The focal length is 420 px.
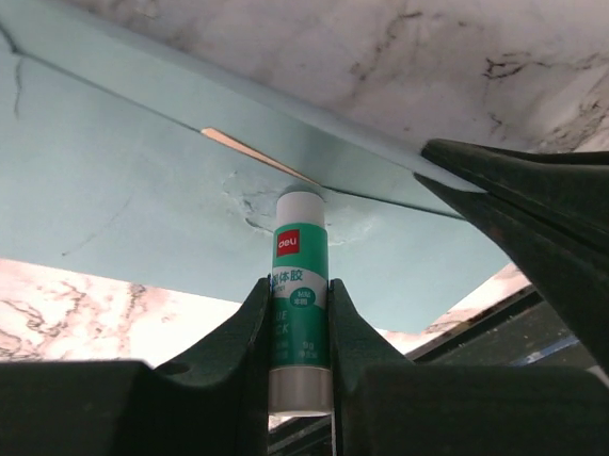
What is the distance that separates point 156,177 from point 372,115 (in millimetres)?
76

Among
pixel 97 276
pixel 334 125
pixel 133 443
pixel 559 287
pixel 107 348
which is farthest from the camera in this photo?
pixel 107 348

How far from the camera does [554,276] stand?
3.09 inches

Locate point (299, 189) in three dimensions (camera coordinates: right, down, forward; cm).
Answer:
(-0.2, -1.4, 15.4)

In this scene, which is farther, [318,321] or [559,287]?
[318,321]

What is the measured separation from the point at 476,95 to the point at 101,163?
124 mm

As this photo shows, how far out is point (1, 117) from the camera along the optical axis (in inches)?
4.95

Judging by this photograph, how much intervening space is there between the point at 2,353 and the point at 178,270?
12.5 centimetres

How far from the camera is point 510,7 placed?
11.3 cm

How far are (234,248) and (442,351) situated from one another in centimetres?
18.2

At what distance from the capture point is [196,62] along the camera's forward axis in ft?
0.385

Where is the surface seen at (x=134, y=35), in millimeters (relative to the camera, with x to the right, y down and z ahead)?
(-44, -50, 111)

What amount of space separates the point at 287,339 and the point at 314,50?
0.082 meters

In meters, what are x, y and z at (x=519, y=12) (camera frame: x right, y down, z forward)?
(0.060, -0.060, 0.114)

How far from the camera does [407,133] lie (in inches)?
5.55

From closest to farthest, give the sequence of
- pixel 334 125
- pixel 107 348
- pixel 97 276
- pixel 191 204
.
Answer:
1. pixel 334 125
2. pixel 191 204
3. pixel 97 276
4. pixel 107 348

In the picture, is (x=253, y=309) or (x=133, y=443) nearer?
(x=133, y=443)

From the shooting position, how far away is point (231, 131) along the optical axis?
13.4 centimetres

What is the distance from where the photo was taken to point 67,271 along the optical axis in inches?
7.10

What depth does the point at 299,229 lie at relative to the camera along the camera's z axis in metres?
0.141

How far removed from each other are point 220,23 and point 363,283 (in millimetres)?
129

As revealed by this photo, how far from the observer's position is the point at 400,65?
0.123 metres

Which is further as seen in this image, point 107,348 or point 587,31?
point 107,348
